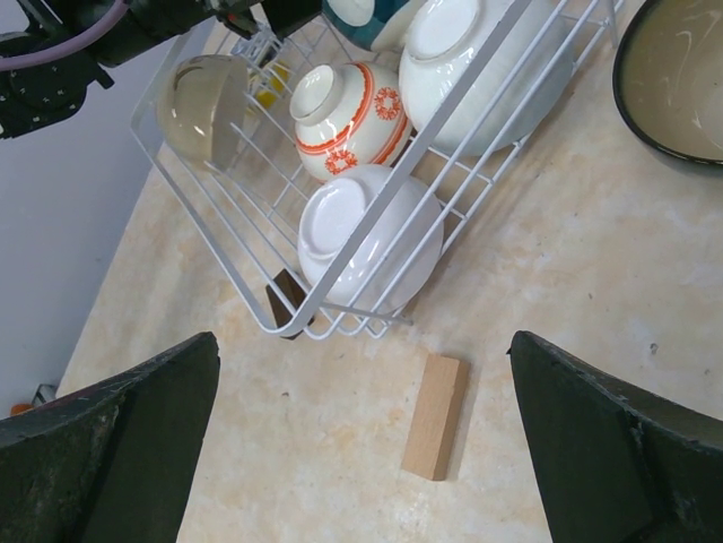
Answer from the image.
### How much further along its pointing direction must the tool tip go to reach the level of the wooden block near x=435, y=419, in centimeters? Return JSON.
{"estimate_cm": 4.8}

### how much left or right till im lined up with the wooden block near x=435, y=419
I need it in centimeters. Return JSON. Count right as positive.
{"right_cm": 4.0}

